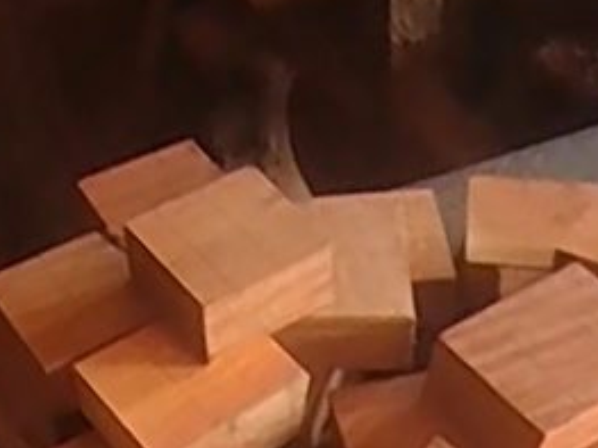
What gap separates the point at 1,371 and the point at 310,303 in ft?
0.430

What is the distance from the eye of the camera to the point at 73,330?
0.449m

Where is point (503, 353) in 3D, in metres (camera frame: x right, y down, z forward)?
(0.069, 0.044, 0.436)

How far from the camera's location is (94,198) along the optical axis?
1.701 feet

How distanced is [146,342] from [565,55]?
18.04 inches

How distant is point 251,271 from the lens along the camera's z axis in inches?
16.92

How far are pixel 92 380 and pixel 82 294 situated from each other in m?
0.043

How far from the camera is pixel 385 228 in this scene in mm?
485

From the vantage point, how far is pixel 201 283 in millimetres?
427

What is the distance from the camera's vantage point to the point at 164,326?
444mm

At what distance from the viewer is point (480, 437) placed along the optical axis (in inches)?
16.99

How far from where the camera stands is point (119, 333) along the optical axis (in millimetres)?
449

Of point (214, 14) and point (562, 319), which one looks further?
point (214, 14)

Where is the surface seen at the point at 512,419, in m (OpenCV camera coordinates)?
(0.069, 0.063, 0.420)

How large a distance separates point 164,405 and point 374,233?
4.34 inches

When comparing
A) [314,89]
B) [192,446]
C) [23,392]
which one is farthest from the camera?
[314,89]

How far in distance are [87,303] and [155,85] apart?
39.89 inches

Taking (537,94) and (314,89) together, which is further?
(314,89)

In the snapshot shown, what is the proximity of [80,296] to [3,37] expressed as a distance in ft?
3.324

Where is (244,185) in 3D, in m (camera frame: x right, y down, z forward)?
(-0.020, -0.014, 0.462)

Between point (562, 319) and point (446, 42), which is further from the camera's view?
point (446, 42)

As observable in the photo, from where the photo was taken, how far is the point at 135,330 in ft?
1.470

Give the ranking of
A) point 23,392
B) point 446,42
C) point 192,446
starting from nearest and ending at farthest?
point 192,446, point 23,392, point 446,42
